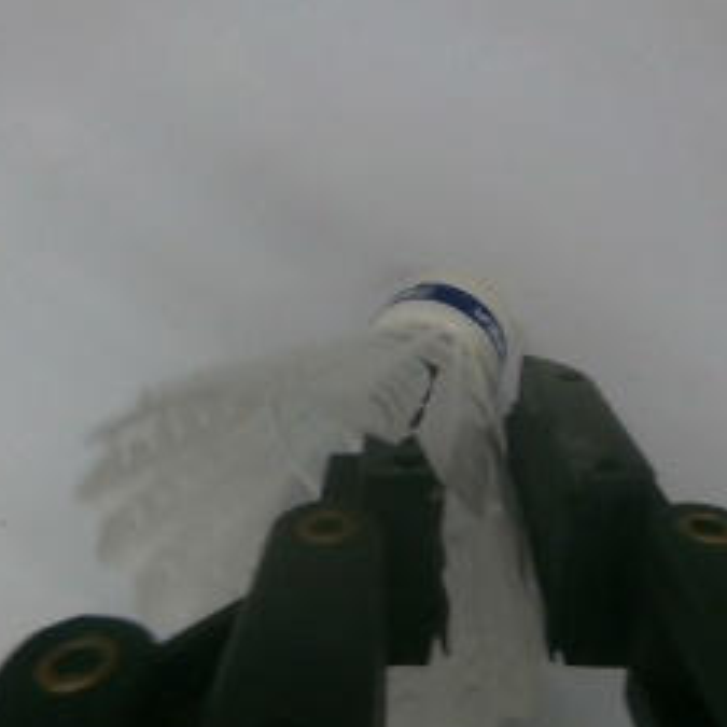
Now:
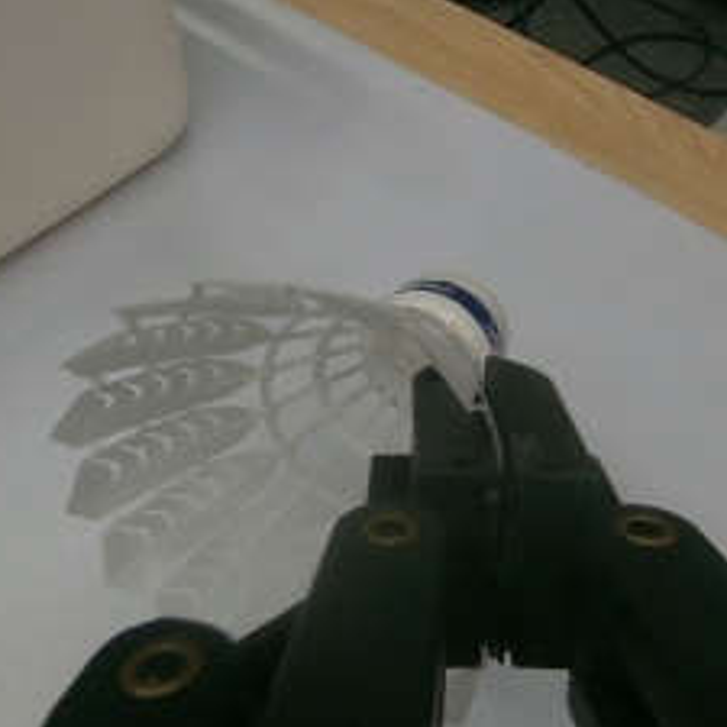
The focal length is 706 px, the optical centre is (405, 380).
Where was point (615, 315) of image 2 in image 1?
[569, 64]
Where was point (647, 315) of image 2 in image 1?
[617, 65]
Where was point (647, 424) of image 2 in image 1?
[614, 224]
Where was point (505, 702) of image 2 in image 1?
hidden
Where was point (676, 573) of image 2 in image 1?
on the gripper
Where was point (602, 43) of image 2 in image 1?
out of view
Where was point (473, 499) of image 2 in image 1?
on the gripper
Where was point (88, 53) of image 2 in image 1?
out of view
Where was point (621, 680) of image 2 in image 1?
on the gripper
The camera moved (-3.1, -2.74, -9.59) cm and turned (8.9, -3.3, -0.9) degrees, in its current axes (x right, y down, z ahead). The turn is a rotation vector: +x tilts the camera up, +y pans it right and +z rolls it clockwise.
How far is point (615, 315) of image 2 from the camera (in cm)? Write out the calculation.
In image 1: (569, 64)
Lens distortion: small
Without the rotation = (569, 64) rotated by (-8.9, 3.3, 0.9) degrees = (606, 187)
Parallax in y = 187 - 315 = -128 px
Pixels from centre = 187 - 380 = -193 px
Depth = (focal length * move down - pixels from centre * move ahead) / parallax = (706 * (-2.74) - (-193) * (-9.59)) / (-128) = (-1934.44 - 1850.87) / (-128) = -3785.31 / (-128) = 29.6 cm
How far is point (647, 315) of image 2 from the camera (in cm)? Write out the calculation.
In image 1: (617, 65)
Lens distortion: small
Without the rotation = (617, 65) rotated by (-8.9, 3.3, 0.9) degrees = (653, 188)
Parallax in y = 188 - 315 = -127 px
Pixels from centre = 188 - 380 = -192 px
Depth = (focal length * move down - pixels from centre * move ahead) / parallax = (706 * (-2.74) - (-192) * (-9.59)) / (-127) = (-1934.44 - 1841.28) / (-127) = -3775.72 / (-127) = 29.7 cm
